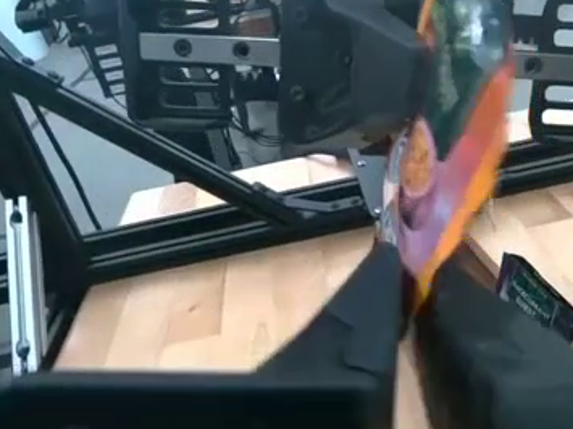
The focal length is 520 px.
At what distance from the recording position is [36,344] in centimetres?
47.3

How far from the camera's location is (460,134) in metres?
0.081

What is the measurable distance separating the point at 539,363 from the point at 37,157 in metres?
0.495

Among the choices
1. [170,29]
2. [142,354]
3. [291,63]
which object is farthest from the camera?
[142,354]

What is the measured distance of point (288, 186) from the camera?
625 mm

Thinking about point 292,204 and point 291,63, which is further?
point 292,204

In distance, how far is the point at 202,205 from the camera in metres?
0.639

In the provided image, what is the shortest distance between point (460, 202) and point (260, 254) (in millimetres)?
459

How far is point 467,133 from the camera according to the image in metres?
0.079

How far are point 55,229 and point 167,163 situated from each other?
13.2 cm

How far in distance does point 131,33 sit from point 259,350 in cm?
29.3

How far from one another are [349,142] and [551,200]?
41.2 cm

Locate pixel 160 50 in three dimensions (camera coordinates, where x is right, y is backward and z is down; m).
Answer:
(-0.044, -0.187, -0.058)

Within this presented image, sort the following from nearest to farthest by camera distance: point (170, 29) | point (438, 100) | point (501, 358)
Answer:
point (501, 358) < point (438, 100) < point (170, 29)

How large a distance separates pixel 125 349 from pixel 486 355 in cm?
44.0

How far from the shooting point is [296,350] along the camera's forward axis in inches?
2.57

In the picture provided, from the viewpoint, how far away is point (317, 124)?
0.564 feet

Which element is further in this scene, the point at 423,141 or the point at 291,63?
the point at 291,63

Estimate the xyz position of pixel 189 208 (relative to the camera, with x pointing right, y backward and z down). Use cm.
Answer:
(-11.3, -63.8, -0.8)

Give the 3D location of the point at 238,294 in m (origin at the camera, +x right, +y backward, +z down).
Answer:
(-0.042, -0.487, 0.072)

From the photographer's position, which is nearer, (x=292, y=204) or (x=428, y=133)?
(x=428, y=133)

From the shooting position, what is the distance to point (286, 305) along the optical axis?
459 millimetres

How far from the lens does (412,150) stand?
0.327 ft
